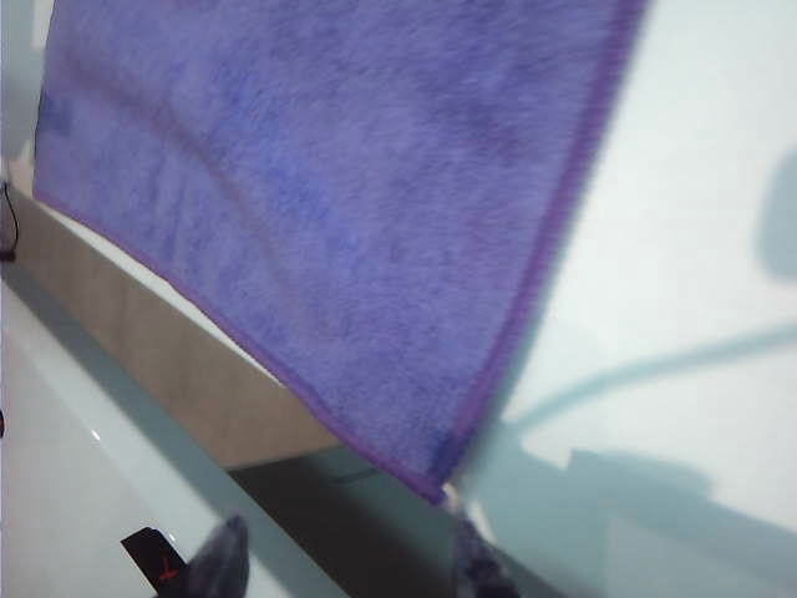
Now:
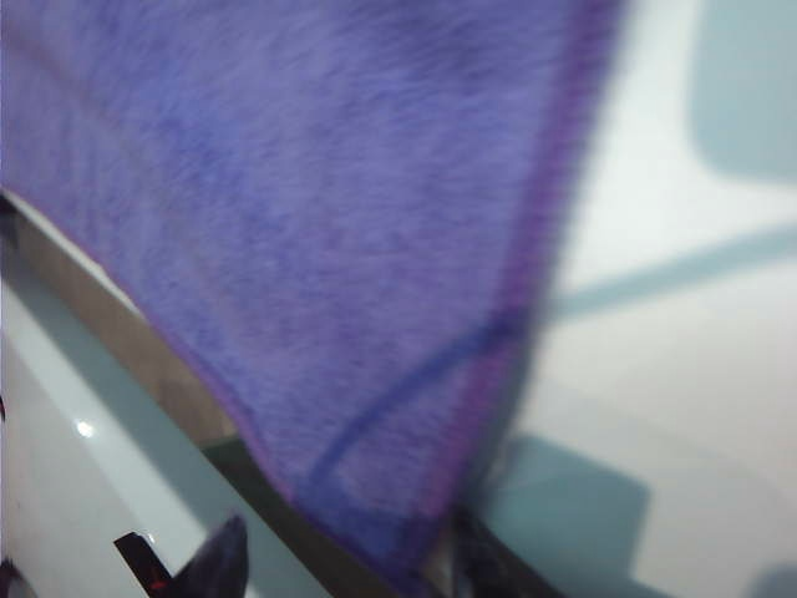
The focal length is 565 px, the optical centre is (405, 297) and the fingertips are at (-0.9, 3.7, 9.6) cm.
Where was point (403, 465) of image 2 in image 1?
[444, 400]
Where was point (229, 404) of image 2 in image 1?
[291, 382]
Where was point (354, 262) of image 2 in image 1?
[412, 271]
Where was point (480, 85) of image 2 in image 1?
[516, 161]
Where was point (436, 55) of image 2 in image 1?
[489, 142]
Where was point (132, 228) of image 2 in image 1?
[213, 250]
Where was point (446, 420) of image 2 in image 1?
[478, 368]
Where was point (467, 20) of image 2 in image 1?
[512, 124]
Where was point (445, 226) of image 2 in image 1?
[482, 246]
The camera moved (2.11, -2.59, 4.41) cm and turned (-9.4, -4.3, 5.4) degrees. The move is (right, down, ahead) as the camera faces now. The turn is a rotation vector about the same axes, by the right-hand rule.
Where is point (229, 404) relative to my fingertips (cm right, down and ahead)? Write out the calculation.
Match in image 1: (291, 382)
Lens distortion: small
Without the rotation = (291, 382) rotated by (9.4, 4.3, -5.4) degrees = (340, 296)
Disparity in x = 340 - 229 = 111 px
Pixels from centre = 340 - 405 = -65 px
Depth = (focal length · move right - pixels from centre · move ahead) / disparity = (565 · 2.11 - (-65) · 4.41) / 111 = (1192.15 - (-286.65)) / 111 = 1478.8 / 111 = 13.3 cm
Right of the camera = (x - centre x) · depth / focal length = (229 - 405) · 13.3 / 565 = -4.1 cm
Down from the camera = (y - centre y) · depth / focal length = (404 - 297) · 13.3 / 565 = 2.5 cm
From the fingertips = (right, down, depth) - fingertips = (-4.1, 2.5, 13.3) - (-0.9, 3.7, 9.6) = (-3.2, -1.2, 3.7) cm
Between the fingers? no
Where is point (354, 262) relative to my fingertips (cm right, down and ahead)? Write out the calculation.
Match in image 1: (412, 271)
Lens distortion: small
Without the rotation = (412, 271) rotated by (9.4, 4.3, -5.4) degrees = (448, 174)
Disparity in x = 448 - 354 = 94 px
Pixels from centre = 448 - 405 = 43 px
Depth = (focal length · move right - pixels from centre · move ahead) / disparity = (565 · 2.11 - 43 · 4.41) / 94 = (1192.15 - 189.63) / 94 = 1002.52 / 94 = 10.7 cm
Right of the camera = (x - centre x) · depth / focal length = (354 - 405) · 10.7 / 565 = -1.0 cm
Down from the camera = (y - centre y) · depth / focal length = (262 - 297) · 10.7 / 565 = -0.7 cm
From the fingertips = (right, down, depth) - fingertips = (-1.0, -0.7, 10.7) - (-0.9, 3.7, 9.6) = (-0.1, -4.4, 1.1) cm
Between the fingers? no
